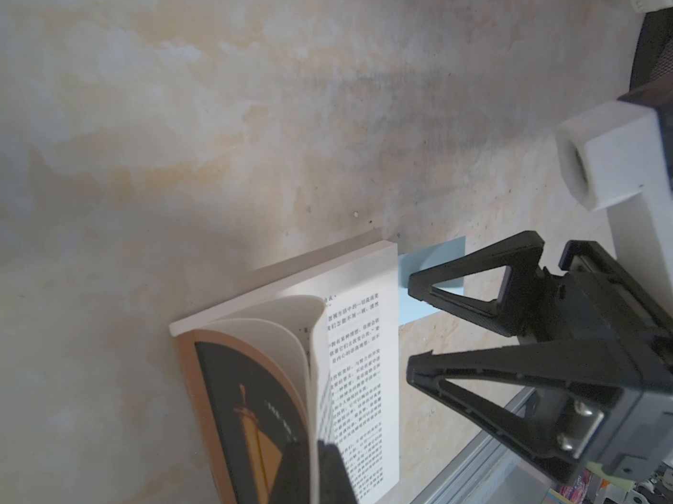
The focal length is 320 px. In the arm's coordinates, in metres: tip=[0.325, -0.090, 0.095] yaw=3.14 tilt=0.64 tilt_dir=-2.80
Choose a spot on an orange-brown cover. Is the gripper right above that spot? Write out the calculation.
Orange-brown cover: at (228, 403)
Spot straight below the gripper: (218, 352)
Error right in the picture ≈ 0.001 m
Error up in the picture ≈ -0.022 m
Picture right, in the arm's axes = (cos(yaw), sin(yaw)) = (cos(3.14), sin(3.14)) = (-1.000, 0.002)
Picture up, in the arm's axes = (-sin(yaw), cos(yaw)) = (-0.002, -1.000)
Move = error right · picture right + error up · picture up = 0.001 · (-1.000, 0.002) + (-0.022) · (-0.002, -1.000) = (-0.001, 0.022) m
Target = tip + move = (0.325, -0.090) + (-0.001, 0.022) = (0.324, -0.068) m
Length of the move = √((-0.001)² + 0.022²) = 0.022 m
Lined up (within 0.02 m)? 0.022 ≥ 0.02, so no
